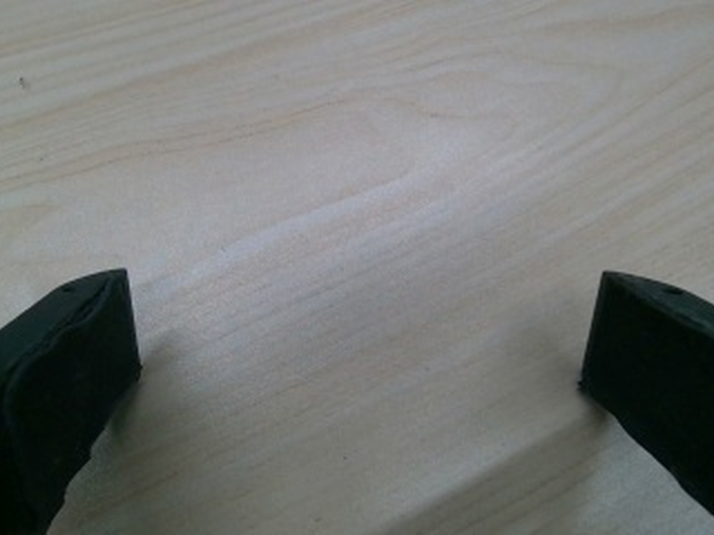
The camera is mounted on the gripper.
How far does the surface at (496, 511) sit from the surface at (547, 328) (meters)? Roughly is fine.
0.04 meters.
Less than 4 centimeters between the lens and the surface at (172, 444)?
No.
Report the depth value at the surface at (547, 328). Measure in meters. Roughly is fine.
0.11 meters.
